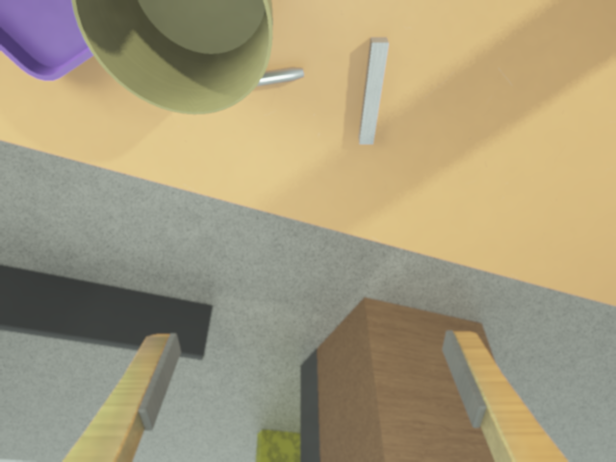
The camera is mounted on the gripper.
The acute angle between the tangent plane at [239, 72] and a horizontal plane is 86 deg.
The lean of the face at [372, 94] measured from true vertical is 90 deg.
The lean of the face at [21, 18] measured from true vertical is 90 deg.
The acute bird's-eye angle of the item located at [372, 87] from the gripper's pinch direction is 89 deg.
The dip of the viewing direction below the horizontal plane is 42 deg.
